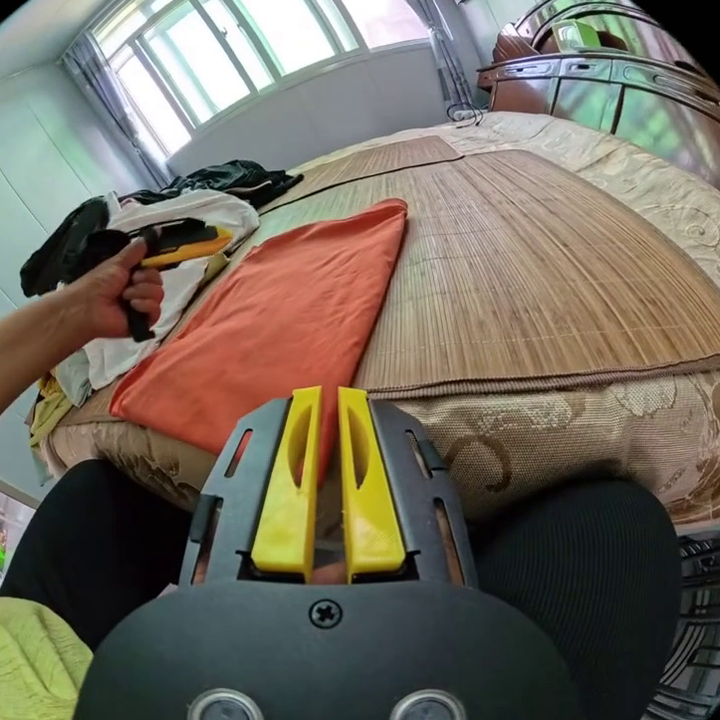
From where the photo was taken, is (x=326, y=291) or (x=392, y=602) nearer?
(x=392, y=602)

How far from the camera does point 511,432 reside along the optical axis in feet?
0.532

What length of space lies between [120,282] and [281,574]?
0.291m

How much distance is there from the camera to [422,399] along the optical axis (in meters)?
0.192

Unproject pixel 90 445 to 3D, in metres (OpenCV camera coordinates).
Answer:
(-0.518, 0.144, 0.358)

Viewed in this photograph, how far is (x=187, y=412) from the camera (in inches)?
9.68

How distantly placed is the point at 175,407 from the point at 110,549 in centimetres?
24.6

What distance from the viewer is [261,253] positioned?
47.8 cm

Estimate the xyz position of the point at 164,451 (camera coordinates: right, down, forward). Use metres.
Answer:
(-0.234, 0.104, 0.271)

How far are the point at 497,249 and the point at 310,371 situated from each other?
0.257 m

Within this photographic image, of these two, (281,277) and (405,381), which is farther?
(281,277)

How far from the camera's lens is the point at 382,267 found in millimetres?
304

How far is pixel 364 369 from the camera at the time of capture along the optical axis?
226 millimetres

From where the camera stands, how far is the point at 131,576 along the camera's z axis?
0.735 ft

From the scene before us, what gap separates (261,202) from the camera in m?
0.927

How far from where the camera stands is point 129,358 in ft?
1.448

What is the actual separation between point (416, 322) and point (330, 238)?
10.39 inches

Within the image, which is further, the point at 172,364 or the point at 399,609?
the point at 172,364

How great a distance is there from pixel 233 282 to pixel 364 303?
28.2 centimetres

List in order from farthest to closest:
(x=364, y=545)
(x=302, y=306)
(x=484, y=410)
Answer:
(x=302, y=306), (x=484, y=410), (x=364, y=545)

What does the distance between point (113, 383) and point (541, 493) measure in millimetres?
676

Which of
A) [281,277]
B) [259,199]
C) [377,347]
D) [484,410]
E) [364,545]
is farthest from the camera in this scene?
[259,199]

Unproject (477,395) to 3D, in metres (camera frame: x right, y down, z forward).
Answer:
(0.080, 0.022, 0.181)
